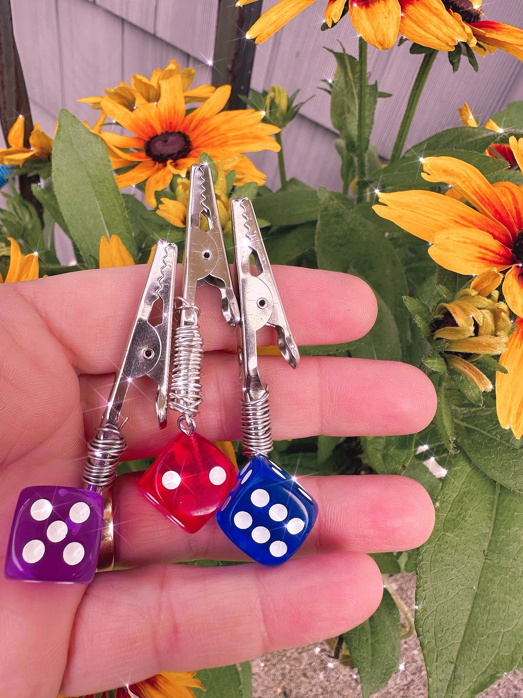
> Longest visible extent of the coiled wire wrap near column 187, row 369?
~26 mm.
> How wide is the blue die near column 266, row 512, so I know how far to open the claw?
~18 mm.
> Let's figure out how wide the purple die near column 55, row 535 is.
~17 mm.
> Give your best guess for how wide the red die near column 189, row 481 is.
~16 mm.
